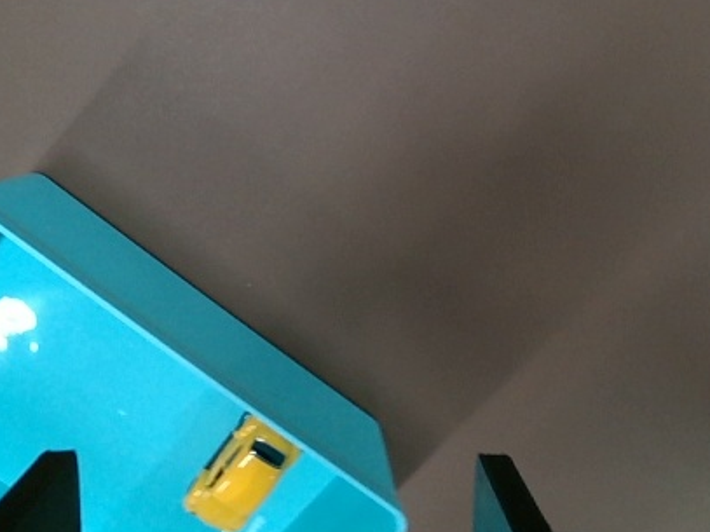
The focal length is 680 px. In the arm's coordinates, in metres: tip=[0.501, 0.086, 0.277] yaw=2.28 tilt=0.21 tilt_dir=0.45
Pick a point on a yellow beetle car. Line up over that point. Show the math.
Yellow beetle car: at (253, 457)
Going straight down, the gripper lands at: (330, 181)
Gap right in the image ≈ -0.051 m
Gap up in the image ≈ -0.178 m
Image right, in the arm's axes = (cos(yaw), sin(yaw)) = (cos(2.28), sin(2.28)) = (-0.651, 0.759)
Image up, in the arm's axes = (-sin(yaw), cos(yaw)) = (-0.759, -0.651)
Move = gap right × image right + gap up × image up = -0.051 × (-0.651, 0.759) + (-0.178) × (-0.759, -0.651) = (0.168, 0.077) m
New position = tip + move = (0.501, 0.086) + (0.168, 0.077) = (0.669, 0.163) m
Length of the move = √(0.168² + 0.077²) = 0.185 m
Already lined up (within 0.02 m)? 0.185 ≥ 0.02, so no
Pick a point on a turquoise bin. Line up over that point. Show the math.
Turquoise bin: at (16, 330)
Going straight down, the gripper lands at: (330, 181)
Gap right in the image ≈ -0.222 m
Gap up in the image ≈ -0.106 m
Image right, in the arm's axes = (cos(yaw), sin(yaw)) = (cos(2.28), sin(2.28)) = (-0.651, 0.759)
Image up, in the arm's axes = (-sin(yaw), cos(yaw)) = (-0.759, -0.651)
Move = gap right × image right + gap up × image up = -0.222 × (-0.651, 0.759) + (-0.106) × (-0.759, -0.651) = (0.225, -0.099) m
New position = tip + move = (0.501, 0.086) + (0.225, -0.099) = (0.726, -0.013) m
Length of the move = √(0.225² + (-0.099)²) = 0.246 m
Already lined up (within 0.02 m)? 0.246 ≥ 0.02, so no
